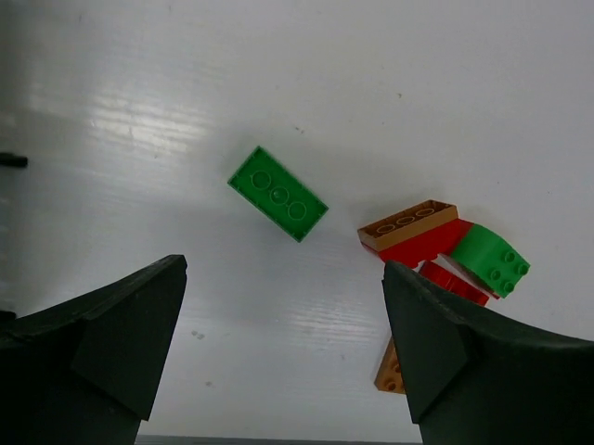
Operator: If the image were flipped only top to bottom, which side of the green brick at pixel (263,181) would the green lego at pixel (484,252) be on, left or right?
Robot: right
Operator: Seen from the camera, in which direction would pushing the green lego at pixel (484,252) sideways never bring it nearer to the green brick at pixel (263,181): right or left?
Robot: right
